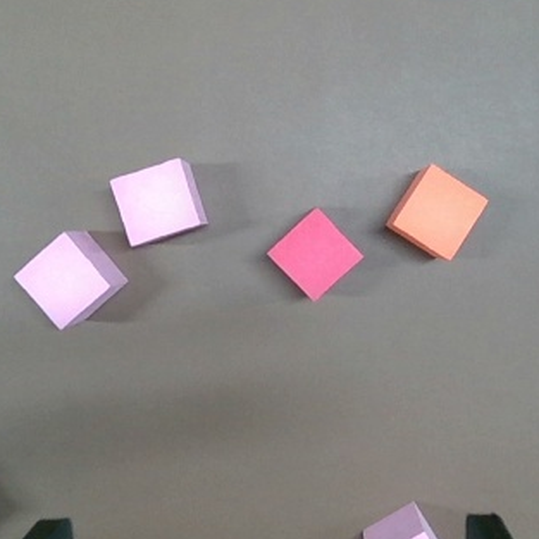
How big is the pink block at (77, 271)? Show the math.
Actual size: about 7.1 cm
Edges: (40, 305), (102, 250)
Size in the image = sqrt((102 - 40)^2 + (305 - 250)^2) = 83 px
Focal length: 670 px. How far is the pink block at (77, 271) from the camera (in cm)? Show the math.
Distance = focal length * actual size / size in the image = 670 * 7.1 / 83 = 57.3 cm
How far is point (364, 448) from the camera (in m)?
0.652
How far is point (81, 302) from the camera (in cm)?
56.9
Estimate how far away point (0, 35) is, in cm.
60.8
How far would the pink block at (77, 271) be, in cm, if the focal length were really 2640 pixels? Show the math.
Distance = focal length * actual size / size in the image = 2640 * 7.1 / 83 = 225.8 cm
